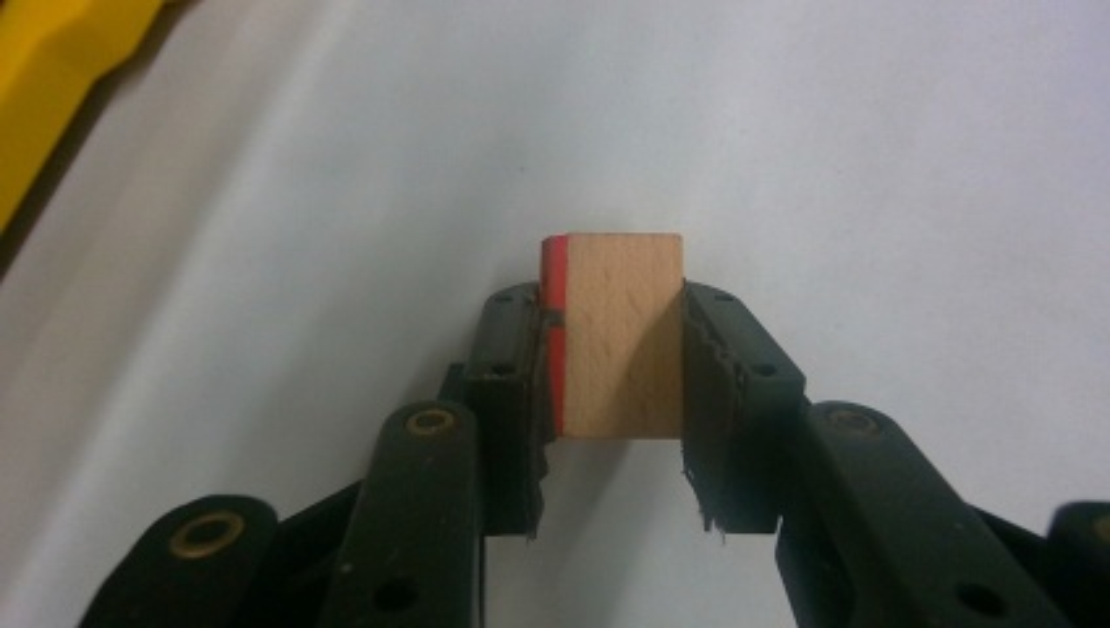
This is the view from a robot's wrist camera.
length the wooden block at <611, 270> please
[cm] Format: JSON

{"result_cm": 3.1}

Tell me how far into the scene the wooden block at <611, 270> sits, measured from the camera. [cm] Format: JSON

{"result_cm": 8.7}

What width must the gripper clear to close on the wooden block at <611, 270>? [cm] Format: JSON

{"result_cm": 2.0}

